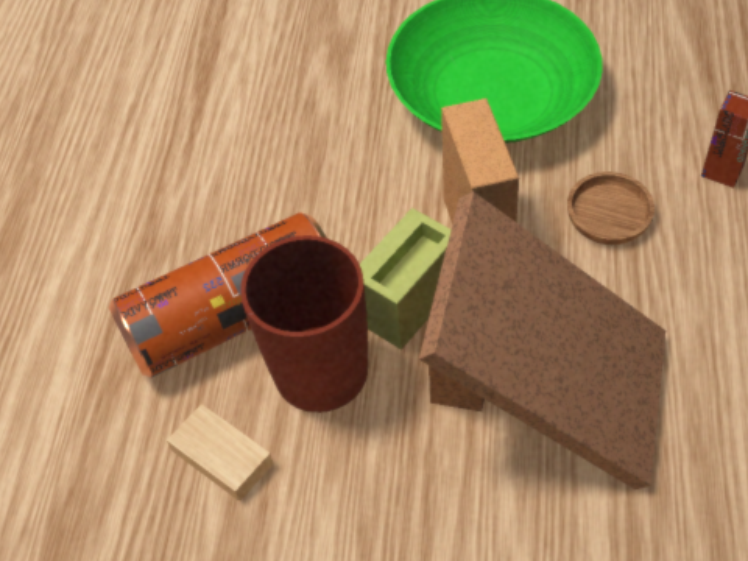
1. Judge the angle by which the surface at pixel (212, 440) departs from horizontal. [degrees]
0
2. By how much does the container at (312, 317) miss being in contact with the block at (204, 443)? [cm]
3.4
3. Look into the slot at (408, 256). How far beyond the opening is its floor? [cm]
1.4
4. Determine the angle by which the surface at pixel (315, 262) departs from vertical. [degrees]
1
